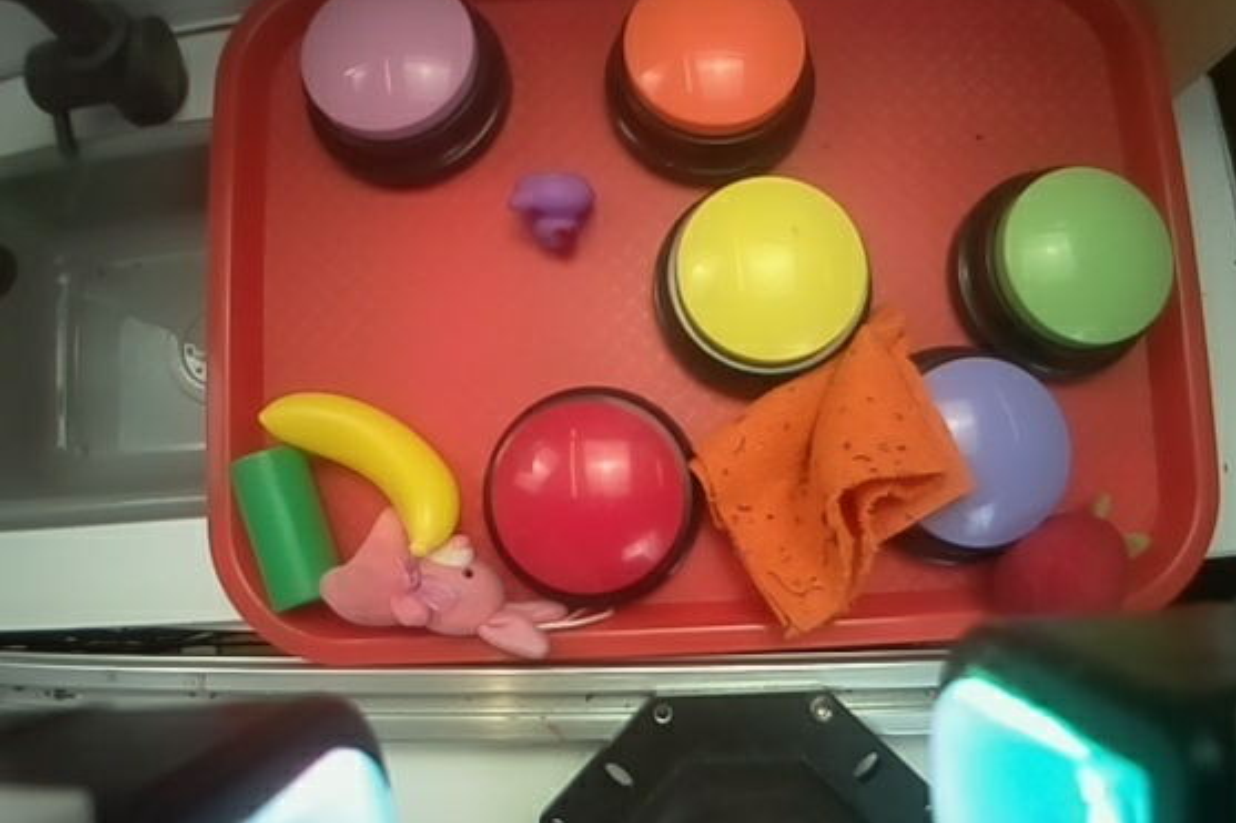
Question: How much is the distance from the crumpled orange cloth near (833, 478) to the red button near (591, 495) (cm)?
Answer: Somewhere around 8.6 centimetres.

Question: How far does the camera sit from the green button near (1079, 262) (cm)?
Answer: The camera is 27.5 centimetres from the green button near (1079, 262).

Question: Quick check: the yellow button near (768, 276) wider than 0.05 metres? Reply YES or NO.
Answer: YES

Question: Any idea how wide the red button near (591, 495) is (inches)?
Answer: Maybe 3.0 inches.

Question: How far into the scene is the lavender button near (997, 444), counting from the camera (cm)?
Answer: Looks like 26.8 centimetres.

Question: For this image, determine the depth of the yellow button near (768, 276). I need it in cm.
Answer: Depth: 26.9 centimetres.

